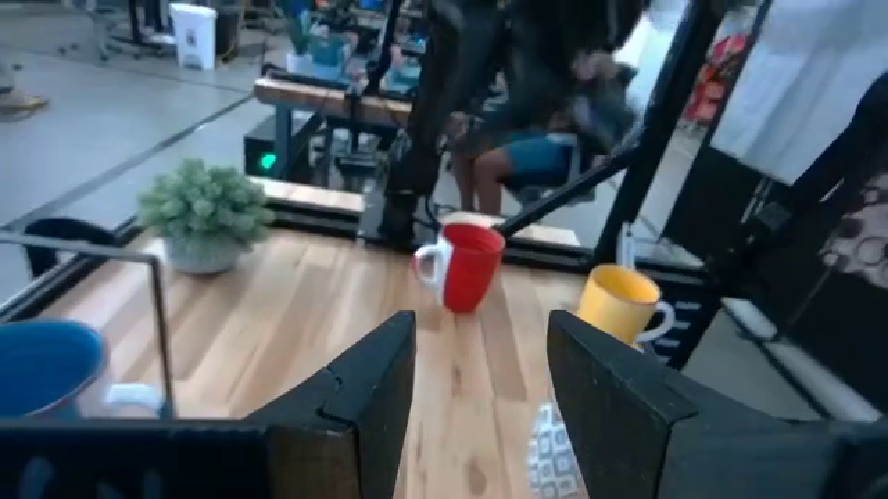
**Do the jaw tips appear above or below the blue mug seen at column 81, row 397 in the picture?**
In the picture, the jaw tips are above the blue mug seen at column 81, row 397.

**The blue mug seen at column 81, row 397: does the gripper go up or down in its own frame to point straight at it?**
You'd move down.

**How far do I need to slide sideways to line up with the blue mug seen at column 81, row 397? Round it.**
Just about 21 cm left.

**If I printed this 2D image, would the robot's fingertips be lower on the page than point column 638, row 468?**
No.

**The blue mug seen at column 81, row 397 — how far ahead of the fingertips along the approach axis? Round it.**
11 cm.

